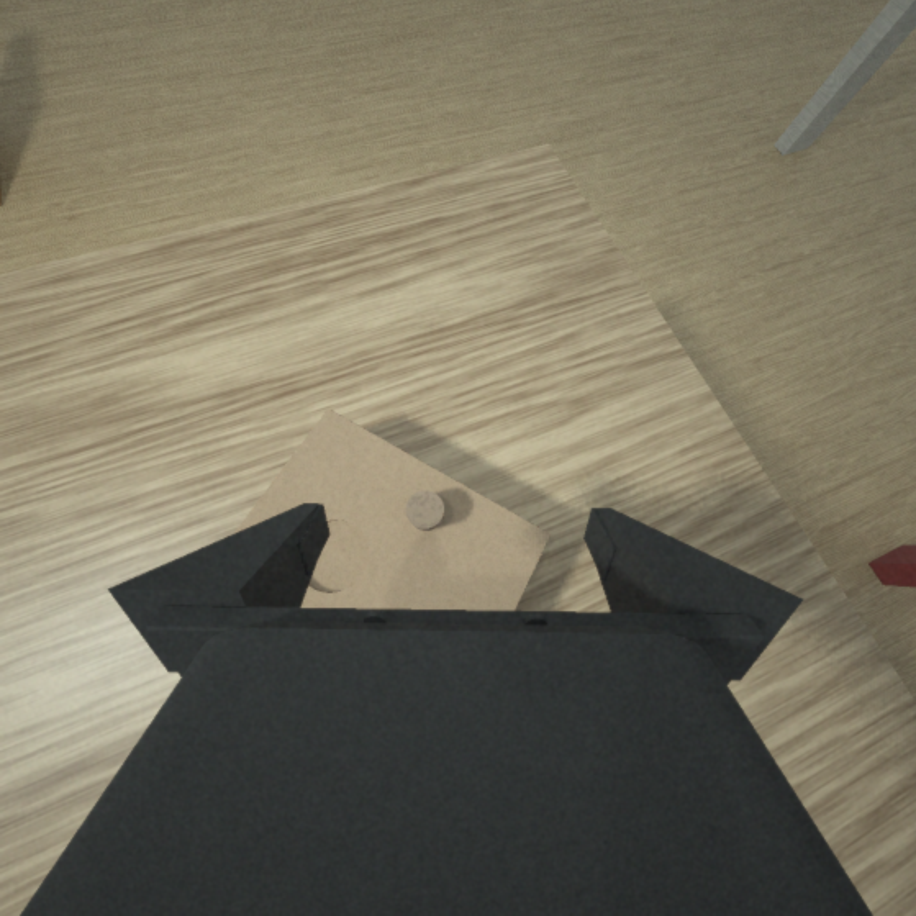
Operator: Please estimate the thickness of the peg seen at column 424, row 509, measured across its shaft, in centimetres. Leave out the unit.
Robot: 2.5
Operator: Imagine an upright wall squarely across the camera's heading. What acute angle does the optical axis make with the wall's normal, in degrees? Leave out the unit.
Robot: 74
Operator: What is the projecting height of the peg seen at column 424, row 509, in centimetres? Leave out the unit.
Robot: 2.1
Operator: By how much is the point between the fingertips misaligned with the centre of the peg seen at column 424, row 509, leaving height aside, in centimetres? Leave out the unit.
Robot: 2.4
